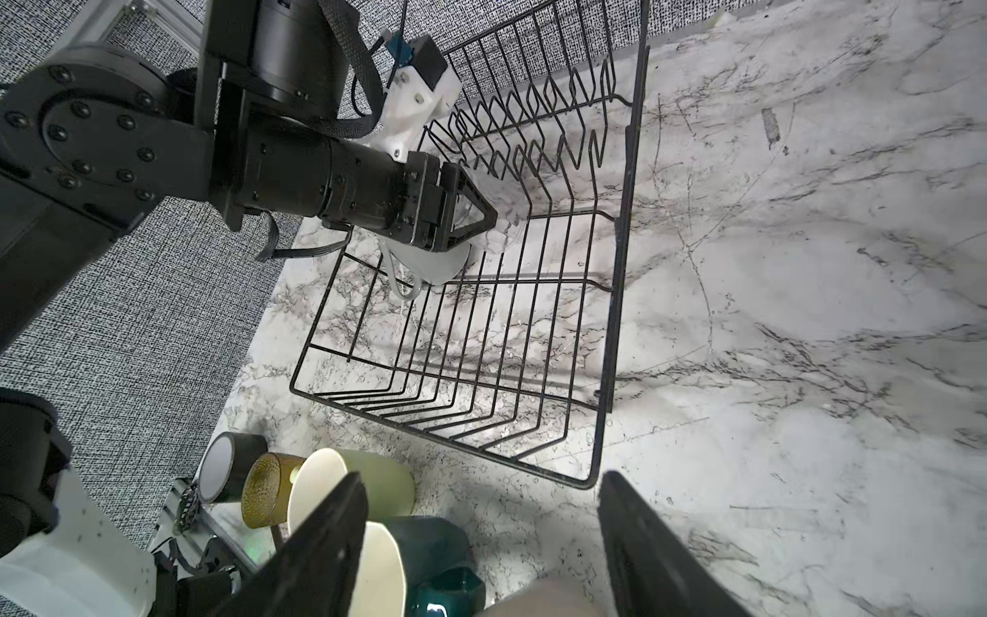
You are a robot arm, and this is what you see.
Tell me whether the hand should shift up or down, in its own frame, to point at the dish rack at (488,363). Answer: Down
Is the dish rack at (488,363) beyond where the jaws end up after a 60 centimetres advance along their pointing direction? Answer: No
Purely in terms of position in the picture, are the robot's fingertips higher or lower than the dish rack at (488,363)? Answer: Lower
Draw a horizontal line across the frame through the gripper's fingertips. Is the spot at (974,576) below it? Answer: Yes
